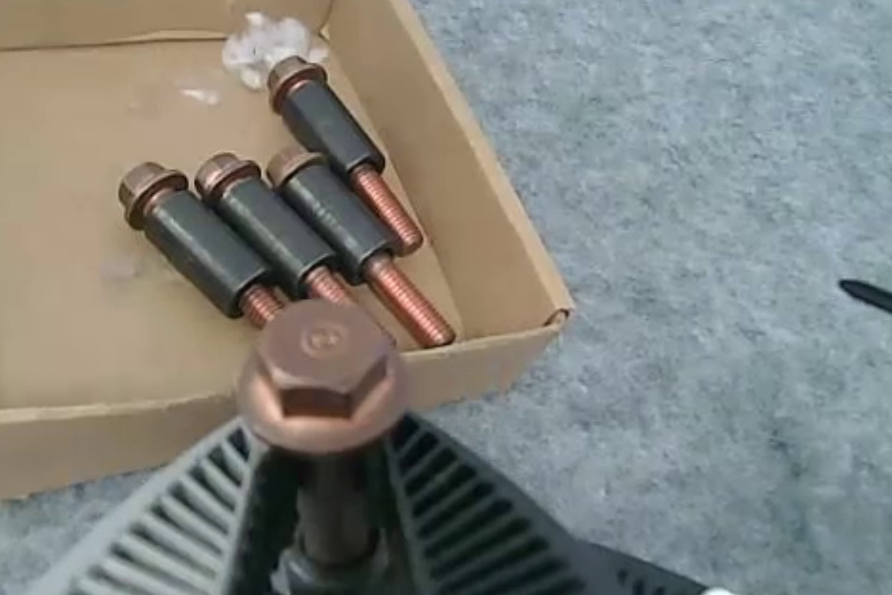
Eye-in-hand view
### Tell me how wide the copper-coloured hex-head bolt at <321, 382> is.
Approximately 0.022 meters.

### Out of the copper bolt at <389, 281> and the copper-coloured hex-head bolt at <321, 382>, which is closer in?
The copper-coloured hex-head bolt.

